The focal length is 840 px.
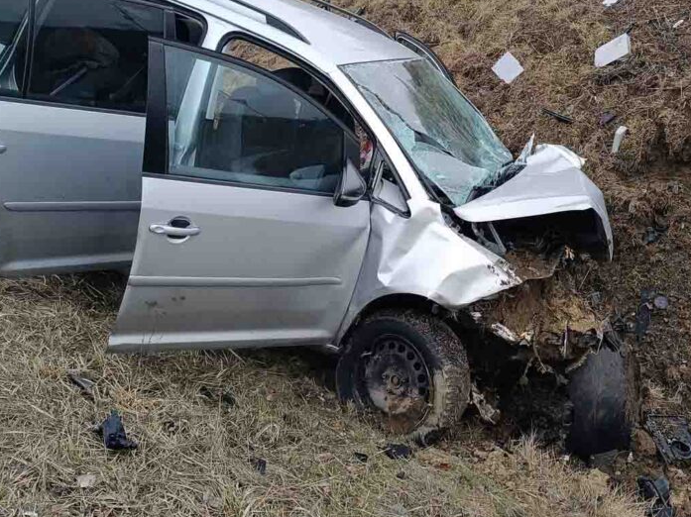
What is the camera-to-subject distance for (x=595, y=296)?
5656 mm

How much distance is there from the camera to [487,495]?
394 cm

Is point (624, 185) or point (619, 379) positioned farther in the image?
point (624, 185)

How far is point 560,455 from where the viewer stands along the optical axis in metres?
4.51

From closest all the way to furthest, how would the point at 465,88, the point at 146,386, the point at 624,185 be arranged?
the point at 146,386 → the point at 624,185 → the point at 465,88

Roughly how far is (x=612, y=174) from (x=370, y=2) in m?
5.08

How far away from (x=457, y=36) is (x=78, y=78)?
5.01 m

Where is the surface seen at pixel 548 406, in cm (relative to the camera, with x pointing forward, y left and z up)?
(458, -111, -81)

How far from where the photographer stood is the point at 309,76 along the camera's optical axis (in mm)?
4818

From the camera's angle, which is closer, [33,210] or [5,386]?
[5,386]

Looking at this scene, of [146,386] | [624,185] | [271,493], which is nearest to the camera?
[271,493]

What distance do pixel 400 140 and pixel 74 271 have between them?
1.90m

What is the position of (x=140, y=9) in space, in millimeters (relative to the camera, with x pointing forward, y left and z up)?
(4661, 1106, 1365)

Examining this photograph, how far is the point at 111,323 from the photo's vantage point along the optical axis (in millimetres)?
4662

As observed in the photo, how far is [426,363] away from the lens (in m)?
4.12

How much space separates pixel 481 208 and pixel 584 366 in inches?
41.9

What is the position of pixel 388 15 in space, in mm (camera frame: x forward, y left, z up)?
(9943, -508, 2944)

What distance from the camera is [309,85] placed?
16.0 feet

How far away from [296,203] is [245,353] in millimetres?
1049

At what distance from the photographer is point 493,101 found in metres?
7.75

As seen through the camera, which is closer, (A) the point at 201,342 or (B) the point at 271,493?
(B) the point at 271,493

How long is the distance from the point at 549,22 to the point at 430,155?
4.21m

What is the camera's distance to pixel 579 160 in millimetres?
5094
